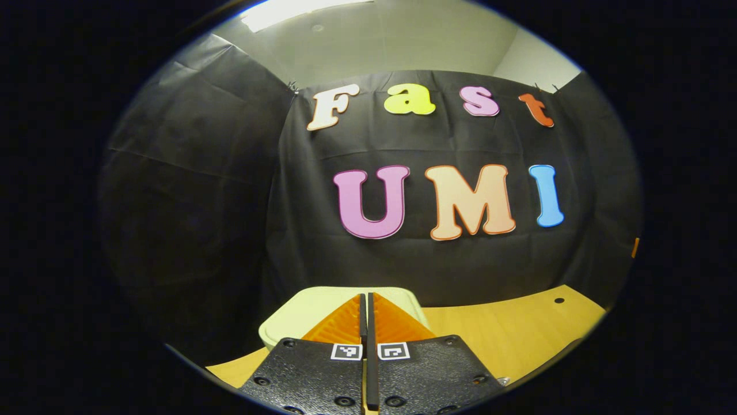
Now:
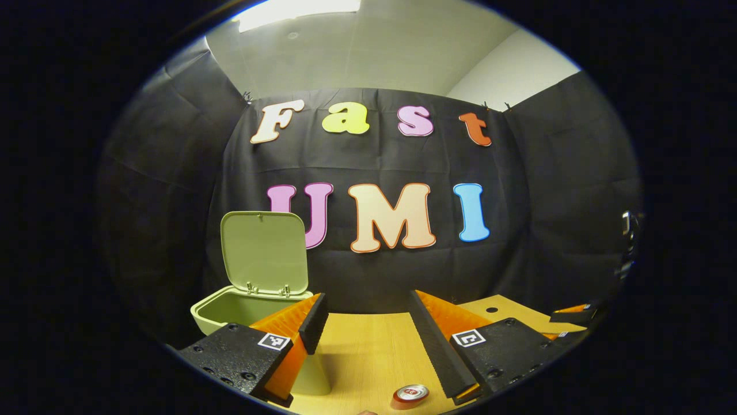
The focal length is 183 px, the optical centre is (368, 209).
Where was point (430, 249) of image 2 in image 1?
[510, 235]
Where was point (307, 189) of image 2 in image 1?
[380, 173]
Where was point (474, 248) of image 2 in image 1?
[550, 234]
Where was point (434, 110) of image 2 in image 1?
[494, 90]
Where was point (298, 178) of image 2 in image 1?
[368, 163]
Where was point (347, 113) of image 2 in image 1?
[408, 94]
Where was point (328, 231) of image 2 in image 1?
[405, 217]
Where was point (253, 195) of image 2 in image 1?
[317, 183]
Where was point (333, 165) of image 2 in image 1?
[404, 147]
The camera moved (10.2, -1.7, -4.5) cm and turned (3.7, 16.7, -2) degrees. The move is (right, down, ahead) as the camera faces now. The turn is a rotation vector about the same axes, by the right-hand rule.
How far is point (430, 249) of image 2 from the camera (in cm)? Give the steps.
In image 1: (510, 235)
Lens distortion: too large to triangulate
Depth by eye ~ 69.8 cm
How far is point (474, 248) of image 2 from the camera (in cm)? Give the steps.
In image 1: (550, 234)
Lens distortion: too large to triangulate
Depth by eye ~ 68.9 cm
